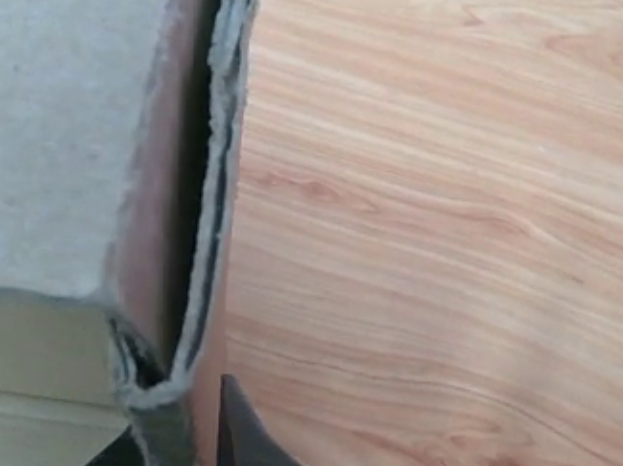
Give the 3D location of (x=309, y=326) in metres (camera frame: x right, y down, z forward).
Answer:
(-0.001, 0.031, 0.247)

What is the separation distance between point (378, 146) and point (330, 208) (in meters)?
0.031

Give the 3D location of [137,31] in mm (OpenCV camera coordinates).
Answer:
(-16, -18, 68)

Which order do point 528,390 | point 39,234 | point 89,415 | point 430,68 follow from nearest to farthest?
point 39,234, point 89,415, point 528,390, point 430,68

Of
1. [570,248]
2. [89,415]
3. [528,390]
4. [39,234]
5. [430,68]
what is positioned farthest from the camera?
[430,68]

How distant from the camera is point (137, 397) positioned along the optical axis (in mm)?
60

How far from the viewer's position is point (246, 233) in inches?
10.18

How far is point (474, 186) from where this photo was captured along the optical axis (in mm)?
275

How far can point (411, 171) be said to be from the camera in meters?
0.275

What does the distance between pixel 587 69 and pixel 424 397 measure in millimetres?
143

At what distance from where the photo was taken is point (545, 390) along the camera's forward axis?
248mm

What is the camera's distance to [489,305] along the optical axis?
258 mm

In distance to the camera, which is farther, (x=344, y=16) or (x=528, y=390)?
(x=344, y=16)

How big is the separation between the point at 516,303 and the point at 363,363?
5.6 cm

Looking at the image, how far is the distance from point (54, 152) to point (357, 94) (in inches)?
9.21

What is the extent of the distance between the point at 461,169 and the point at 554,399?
8.5cm

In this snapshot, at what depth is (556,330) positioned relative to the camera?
0.841ft

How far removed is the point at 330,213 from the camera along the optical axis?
0.870 ft

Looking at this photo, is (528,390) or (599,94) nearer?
(528,390)

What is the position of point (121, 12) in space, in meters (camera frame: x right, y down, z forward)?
(-0.018, -0.020, 0.069)

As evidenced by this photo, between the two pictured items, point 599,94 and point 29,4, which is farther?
point 599,94

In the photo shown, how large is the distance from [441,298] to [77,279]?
0.700ft

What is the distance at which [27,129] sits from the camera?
0.061 m
